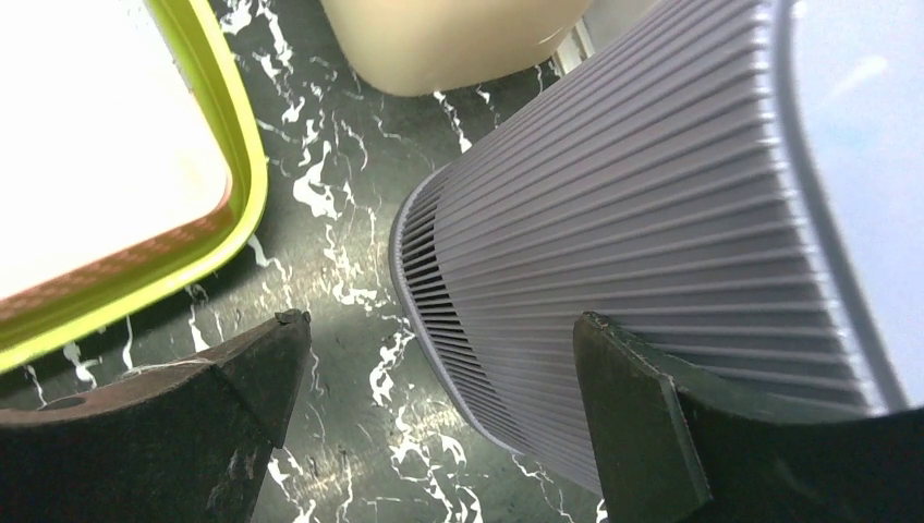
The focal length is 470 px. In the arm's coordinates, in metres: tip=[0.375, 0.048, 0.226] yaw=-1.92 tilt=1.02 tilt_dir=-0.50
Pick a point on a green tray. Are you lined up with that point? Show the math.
Green tray: at (43, 329)
Where the gripper would land if lowered vertically: (378, 324)
Error right in the image ≈ -0.172 m
Error up in the image ≈ -0.003 m
Image right, in the arm's axes = (cos(yaw), sin(yaw)) = (cos(-1.92), sin(-1.92)) = (-0.342, -0.940)
Image up, in the arm's axes = (-sin(yaw), cos(yaw)) = (0.940, -0.342)
Move = error right × image right + error up × image up = -0.172 × (-0.342, -0.940) + (-0.003) × (0.940, -0.342) = (0.056, 0.163) m
Goal = tip + move = (0.375, 0.048) + (0.056, 0.163) = (0.431, 0.211) m
Length of the move = √(0.056² + 0.163²) = 0.172 m
Lined up (within 0.02 m)? 0.172 ≥ 0.02, so no
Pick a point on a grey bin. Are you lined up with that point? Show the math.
Grey bin: at (636, 207)
Where the gripper would land if lowered vertically: (378, 324)
Error right in the image ≈ 0.041 m
Error up in the image ≈ 0.028 m
Image right, in the arm's axes = (cos(yaw), sin(yaw)) = (cos(-1.92), sin(-1.92)) = (-0.342, -0.940)
Image up, in the arm's axes = (-sin(yaw), cos(yaw)) = (0.940, -0.342)
Move = error right × image right + error up × image up = 0.041 × (-0.342, -0.940) + 0.028 × (0.940, -0.342) = (0.012, -0.048) m
Goal = tip + move = (0.375, 0.048) + (0.012, -0.048) = (0.387, 0.000) m
Length of the move = √(0.012² + (-0.048)²) = 0.049 m
Lined up (within 0.02 m)? 0.049 ≥ 0.02, so no
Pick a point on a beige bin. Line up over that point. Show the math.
Beige bin: at (425, 46)
Where the gripper would land if lowered vertically: (378, 324)
Error right in the image ≈ 0.022 m
Error up in the image ≈ 0.186 m
Image right, in the arm's axes = (cos(yaw), sin(yaw)) = (cos(-1.92), sin(-1.92)) = (-0.342, -0.940)
Image up, in the arm's axes = (-sin(yaw), cos(yaw)) = (0.940, -0.342)
Move = error right × image right + error up × image up = 0.022 × (-0.342, -0.940) + 0.186 × (0.940, -0.342) = (0.167, -0.084) m
Goal = tip + move = (0.375, 0.048) + (0.167, -0.084) = (0.542, -0.036) m
Length of the move = √(0.167² + (-0.084)²) = 0.187 m
Already lined up (within 0.02 m)? 0.187 ≥ 0.02, so no
